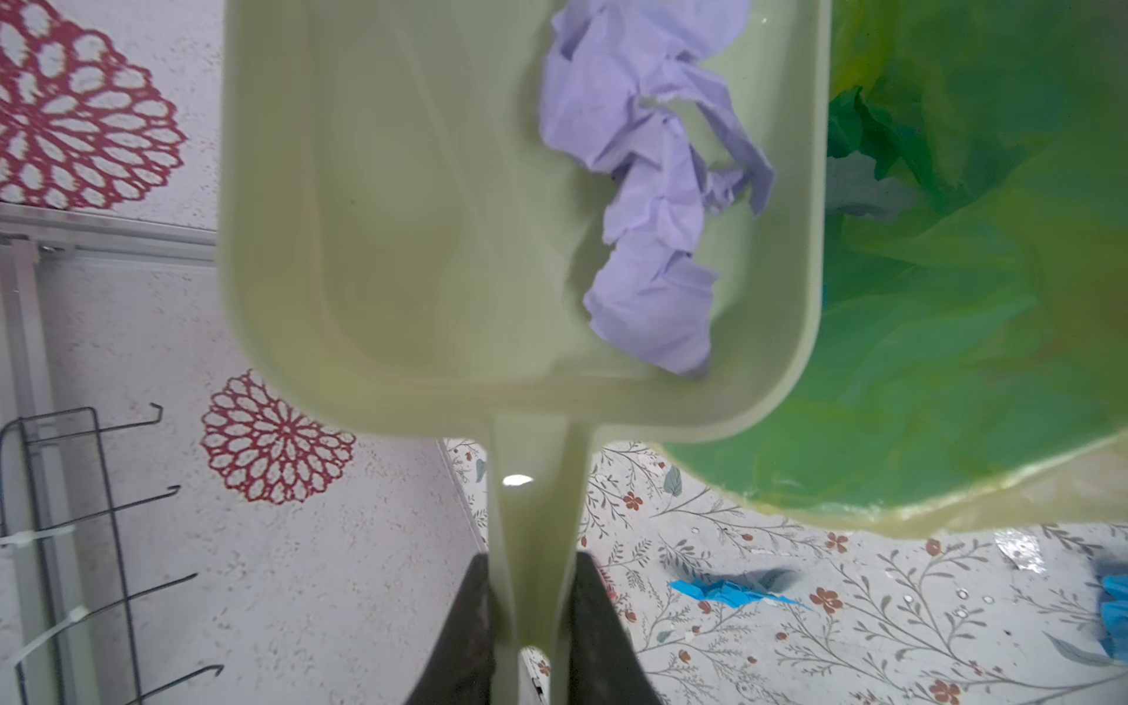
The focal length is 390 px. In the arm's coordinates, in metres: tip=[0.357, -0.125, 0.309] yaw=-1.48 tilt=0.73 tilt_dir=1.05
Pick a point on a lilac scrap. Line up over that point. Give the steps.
Lilac scrap: at (628, 47)
Going straight down, the gripper lands at: (735, 390)
Gap right in the picture: about 0.014 m, ignoring height (the point only appears left of the landing spot because of the viewpoint)
Gap up in the picture: about 0.120 m
Picture right, in the arm's axes = (cos(yaw), sin(yaw)) = (cos(-1.48), sin(-1.48)) = (0.091, -0.996)
Picture up, in the arm's axes = (-sin(yaw), cos(yaw)) = (0.996, 0.091)
Move = gap right * picture right + gap up * picture up = 0.014 * (0.091, -0.996) + 0.120 * (0.996, 0.091) = (0.121, -0.003) m
Target = tip + move = (0.357, -0.125) + (0.121, -0.003) = (0.478, -0.128) m
Distance to move = sqrt(0.121^2 + (-0.003)^2) = 0.121 m
Already lined up (within 0.02 m)? 0.121 >= 0.02, so no
